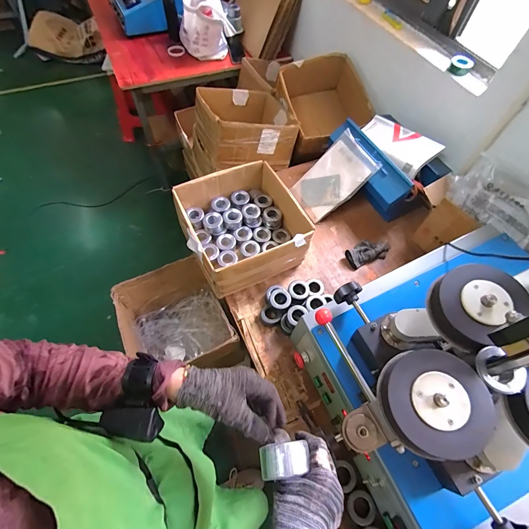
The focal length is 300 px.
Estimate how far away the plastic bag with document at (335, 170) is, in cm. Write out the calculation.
Edges: (362, 148), (303, 208)
Real size: about 30.1 cm
Size in pixels = sqrt((362 - 303)^2 + (208 - 148)^2) = 84 px
Depth = focal length * real size / size in pixels = 300 * 30.1 / 84 = 107.5 cm
